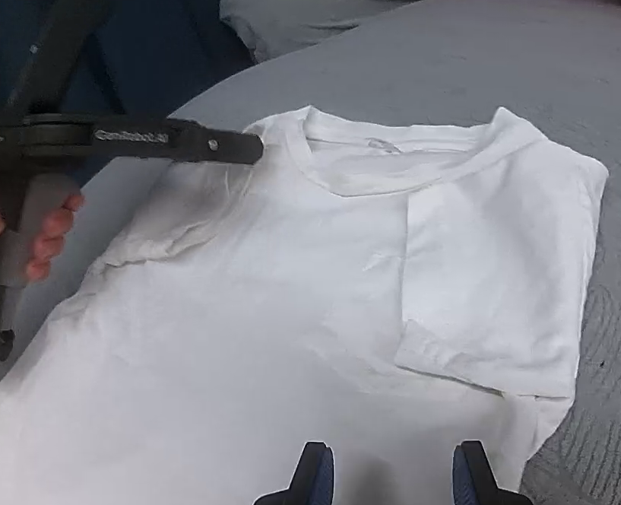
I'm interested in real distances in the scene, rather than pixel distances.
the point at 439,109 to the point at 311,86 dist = 6 inches
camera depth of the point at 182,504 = 6 inches
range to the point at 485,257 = 7 inches
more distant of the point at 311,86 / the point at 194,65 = The point at 194,65
